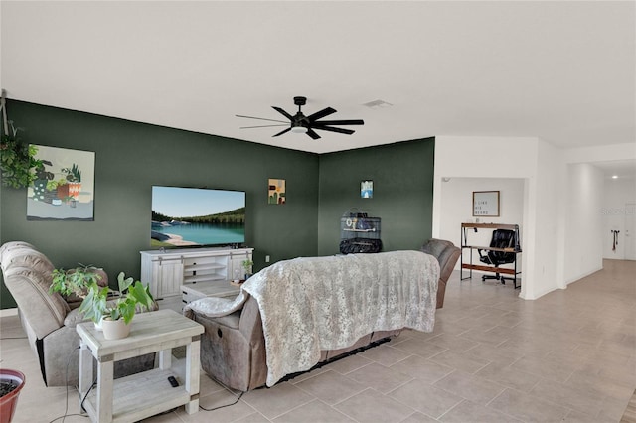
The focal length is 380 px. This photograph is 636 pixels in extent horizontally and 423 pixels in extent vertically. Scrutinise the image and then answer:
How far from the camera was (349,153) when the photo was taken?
766 cm

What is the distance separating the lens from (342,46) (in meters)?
2.91

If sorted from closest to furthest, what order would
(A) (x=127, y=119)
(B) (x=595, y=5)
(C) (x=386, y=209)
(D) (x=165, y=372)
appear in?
1. (B) (x=595, y=5)
2. (D) (x=165, y=372)
3. (A) (x=127, y=119)
4. (C) (x=386, y=209)

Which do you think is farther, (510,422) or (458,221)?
(458,221)

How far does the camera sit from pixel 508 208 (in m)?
8.42

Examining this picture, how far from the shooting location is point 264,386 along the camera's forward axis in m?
2.84

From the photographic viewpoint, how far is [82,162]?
5051 millimetres

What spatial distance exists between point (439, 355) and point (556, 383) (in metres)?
0.93

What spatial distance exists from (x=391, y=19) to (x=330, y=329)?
2299mm

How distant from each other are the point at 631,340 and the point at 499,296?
217 centimetres

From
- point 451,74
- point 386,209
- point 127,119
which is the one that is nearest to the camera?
point 451,74

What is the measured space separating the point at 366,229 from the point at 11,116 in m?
5.60

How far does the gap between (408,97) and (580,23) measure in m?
1.83

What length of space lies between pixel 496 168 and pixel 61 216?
20.9 ft

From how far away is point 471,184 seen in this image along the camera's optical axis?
29.6 ft

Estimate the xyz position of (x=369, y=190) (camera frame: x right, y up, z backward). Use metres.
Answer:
(0.99, 0.41, -7.31)

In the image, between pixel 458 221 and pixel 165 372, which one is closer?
pixel 165 372

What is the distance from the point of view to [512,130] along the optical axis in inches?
222

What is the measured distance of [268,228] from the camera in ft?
24.0

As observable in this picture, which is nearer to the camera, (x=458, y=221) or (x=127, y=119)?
(x=127, y=119)

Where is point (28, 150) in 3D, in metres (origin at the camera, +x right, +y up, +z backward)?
(-3.52, 0.74, -4.61)

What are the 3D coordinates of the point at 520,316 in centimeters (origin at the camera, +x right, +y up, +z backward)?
(270, -140, -507)

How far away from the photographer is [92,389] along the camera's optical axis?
2551mm
